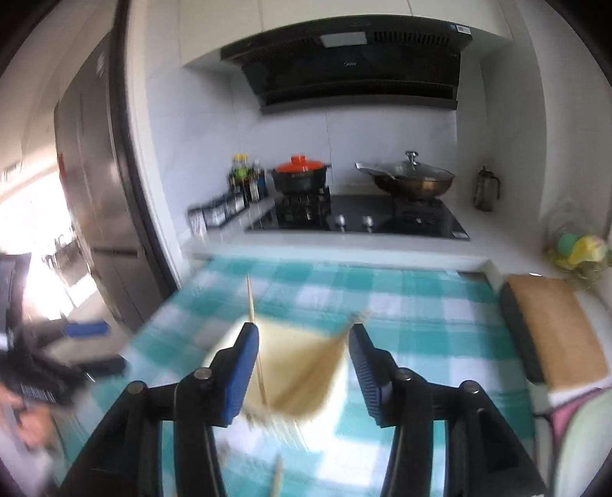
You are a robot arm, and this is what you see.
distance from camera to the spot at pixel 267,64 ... 0.743 m
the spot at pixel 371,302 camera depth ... 0.512 m
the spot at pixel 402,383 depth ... 0.068 m
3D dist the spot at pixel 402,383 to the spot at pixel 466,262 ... 0.616 m
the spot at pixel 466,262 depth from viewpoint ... 0.535 m
